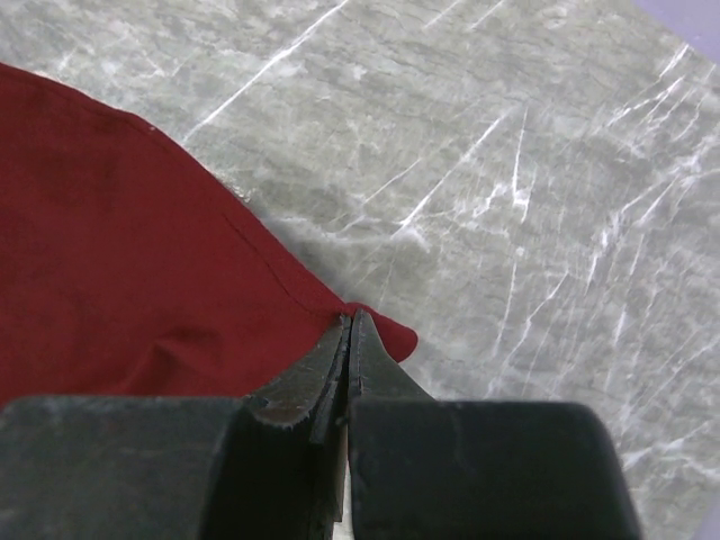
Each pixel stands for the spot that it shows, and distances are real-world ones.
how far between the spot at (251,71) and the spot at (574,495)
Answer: It comes to 0.263 m.
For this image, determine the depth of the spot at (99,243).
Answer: Estimated at 0.230 m.
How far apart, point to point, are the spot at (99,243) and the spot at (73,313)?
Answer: 0.039 m
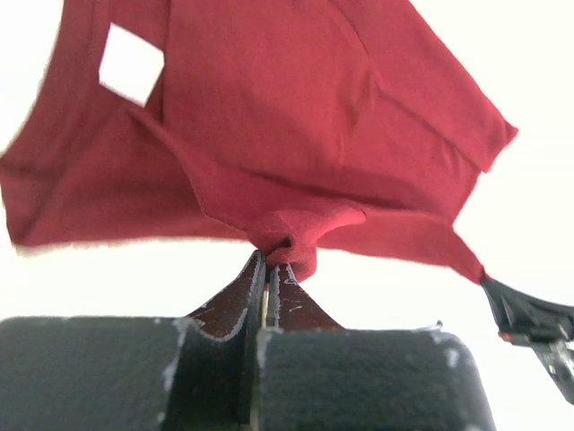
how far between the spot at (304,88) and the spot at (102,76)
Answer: It comes to 0.159 m.
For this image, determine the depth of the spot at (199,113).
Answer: Estimated at 0.257 m.
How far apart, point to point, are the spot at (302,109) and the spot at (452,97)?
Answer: 0.237 m
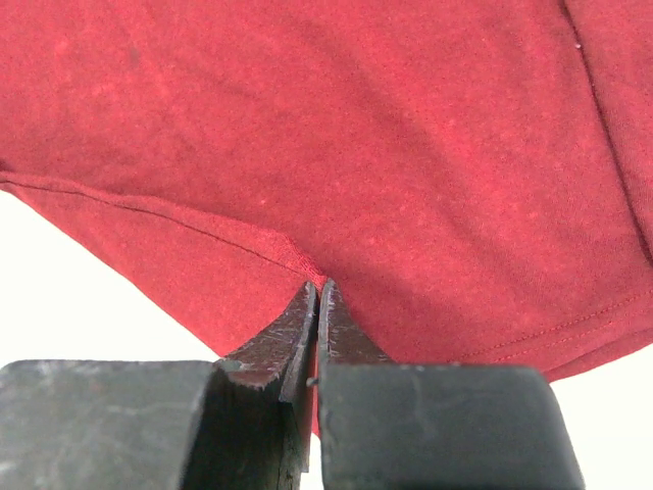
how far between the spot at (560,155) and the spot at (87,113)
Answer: It comes to 0.236 m.
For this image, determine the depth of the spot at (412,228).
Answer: Estimated at 0.197 m.
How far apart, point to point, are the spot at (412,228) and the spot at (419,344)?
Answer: 0.060 m
